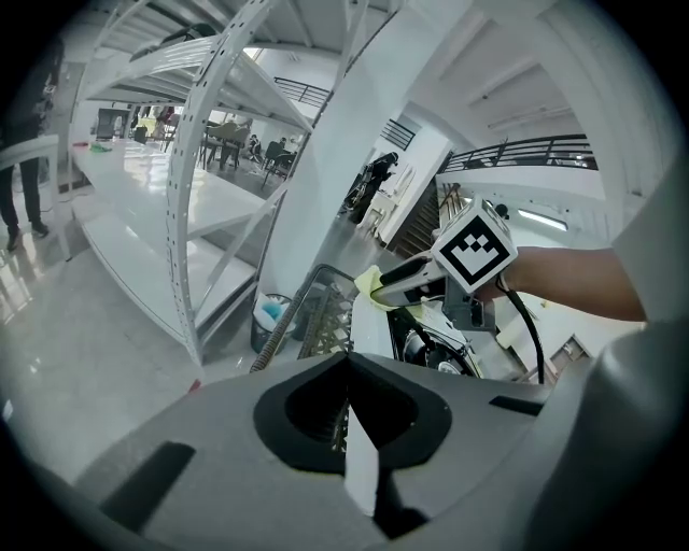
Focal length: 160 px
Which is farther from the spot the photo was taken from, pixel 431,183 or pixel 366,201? Pixel 366,201.
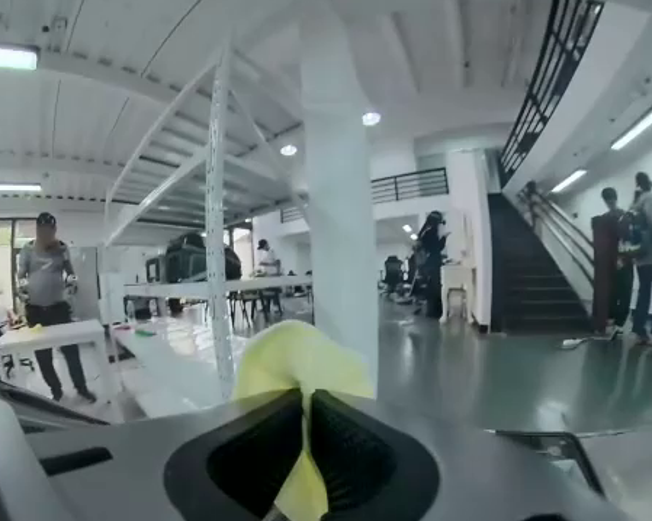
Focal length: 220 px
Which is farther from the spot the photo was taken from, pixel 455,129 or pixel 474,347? Pixel 455,129.
